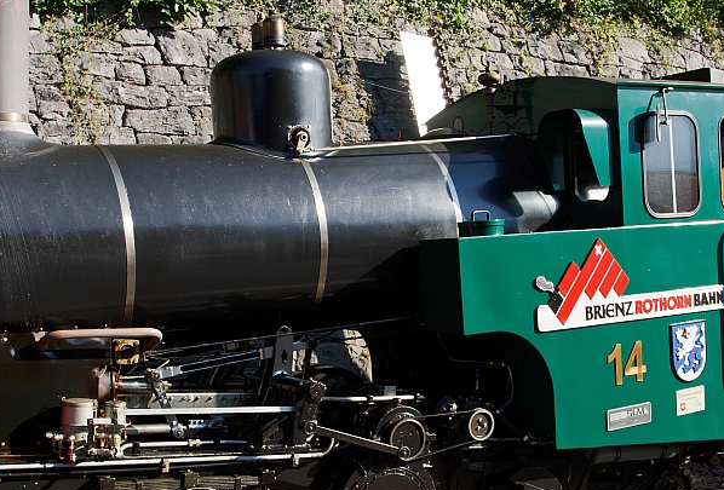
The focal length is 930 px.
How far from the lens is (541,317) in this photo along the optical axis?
4708 mm

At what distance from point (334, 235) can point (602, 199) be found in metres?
1.54

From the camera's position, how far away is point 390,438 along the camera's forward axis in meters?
4.56

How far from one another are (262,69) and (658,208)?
2.28 metres

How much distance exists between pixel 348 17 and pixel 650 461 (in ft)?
19.4

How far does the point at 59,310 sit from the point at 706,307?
347cm

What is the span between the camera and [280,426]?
4.44 metres

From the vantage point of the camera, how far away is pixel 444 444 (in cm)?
485

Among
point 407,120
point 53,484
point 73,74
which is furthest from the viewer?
point 407,120

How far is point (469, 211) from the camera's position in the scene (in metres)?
5.00

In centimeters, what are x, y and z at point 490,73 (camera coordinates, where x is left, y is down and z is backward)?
(-86, -115, -626)

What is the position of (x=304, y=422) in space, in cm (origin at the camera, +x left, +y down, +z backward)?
(28, 85, -440)

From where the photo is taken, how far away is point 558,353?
4775 mm

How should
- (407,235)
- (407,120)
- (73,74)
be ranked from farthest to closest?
(407,120), (73,74), (407,235)

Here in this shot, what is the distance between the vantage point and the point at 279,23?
5.34 m

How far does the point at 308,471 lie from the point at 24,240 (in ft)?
5.74

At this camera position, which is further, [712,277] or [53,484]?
[712,277]

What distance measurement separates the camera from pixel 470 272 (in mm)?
4527

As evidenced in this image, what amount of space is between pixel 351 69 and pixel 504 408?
538 centimetres

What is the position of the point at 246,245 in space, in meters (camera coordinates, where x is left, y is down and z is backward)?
(0.55, 0.00, -4.40)

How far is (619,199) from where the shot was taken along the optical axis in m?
5.01

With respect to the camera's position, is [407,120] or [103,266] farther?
[407,120]
